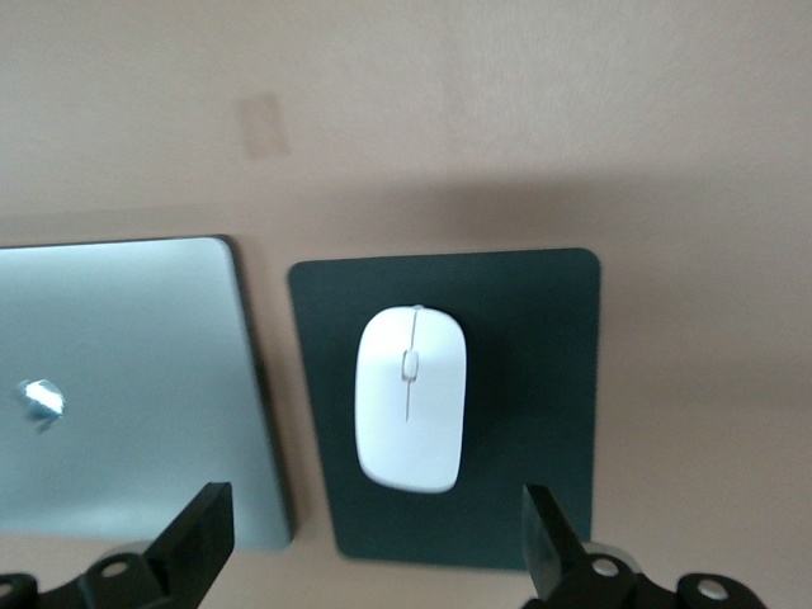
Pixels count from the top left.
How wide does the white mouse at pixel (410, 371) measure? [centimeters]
Approximately 5.6 cm
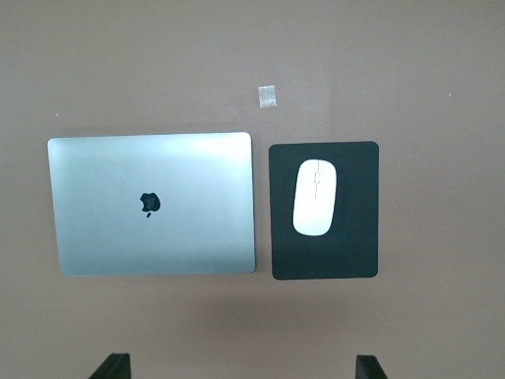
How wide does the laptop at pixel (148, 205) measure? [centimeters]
Approximately 21.0 cm
